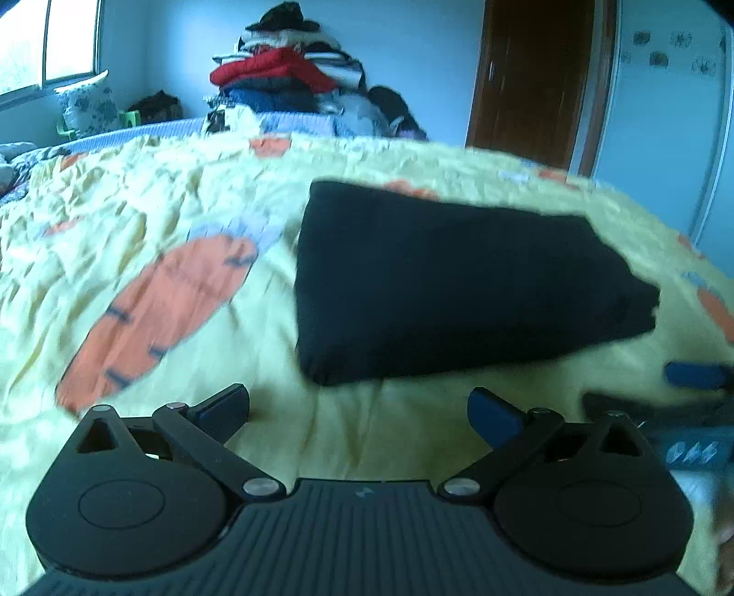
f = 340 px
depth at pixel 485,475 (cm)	6.4
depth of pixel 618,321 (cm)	19.0
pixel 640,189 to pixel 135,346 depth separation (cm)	74.1
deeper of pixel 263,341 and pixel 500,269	pixel 500,269
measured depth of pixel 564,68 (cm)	168.5
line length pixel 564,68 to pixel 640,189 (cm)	156.2
